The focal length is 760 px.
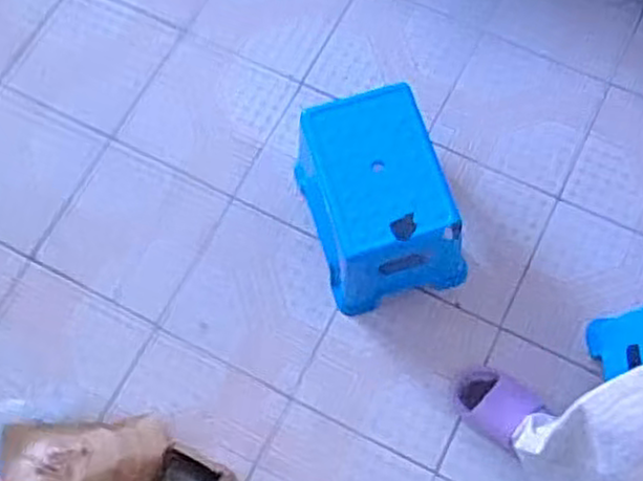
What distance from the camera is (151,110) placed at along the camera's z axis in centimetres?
159.8

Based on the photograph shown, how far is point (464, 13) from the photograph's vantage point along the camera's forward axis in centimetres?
157.9

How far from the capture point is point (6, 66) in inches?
63.56

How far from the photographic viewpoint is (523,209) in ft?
4.856

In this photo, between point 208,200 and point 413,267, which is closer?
point 413,267

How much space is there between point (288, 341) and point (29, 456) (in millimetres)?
476

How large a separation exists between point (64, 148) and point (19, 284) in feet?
0.937

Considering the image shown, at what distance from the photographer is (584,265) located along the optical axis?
144.3 centimetres

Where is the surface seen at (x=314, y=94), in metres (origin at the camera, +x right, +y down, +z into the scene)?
(-0.014, -0.307, 1.611)

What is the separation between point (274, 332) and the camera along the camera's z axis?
1453 millimetres

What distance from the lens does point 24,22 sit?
1.645 meters

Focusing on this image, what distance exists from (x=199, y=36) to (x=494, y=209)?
2.373ft

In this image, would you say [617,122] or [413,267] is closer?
[413,267]

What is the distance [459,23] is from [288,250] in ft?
1.962

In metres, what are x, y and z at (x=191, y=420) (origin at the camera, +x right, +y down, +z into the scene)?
(-0.230, 0.321, 1.379)

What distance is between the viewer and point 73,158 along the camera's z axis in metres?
1.565

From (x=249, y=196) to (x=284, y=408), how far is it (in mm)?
418

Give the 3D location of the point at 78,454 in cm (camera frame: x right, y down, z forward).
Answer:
(-39.6, 35.0, 127.5)

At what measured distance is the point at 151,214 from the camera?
60.89 inches

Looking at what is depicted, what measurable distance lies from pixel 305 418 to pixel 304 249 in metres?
0.323

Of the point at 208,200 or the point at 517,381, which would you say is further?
the point at 208,200
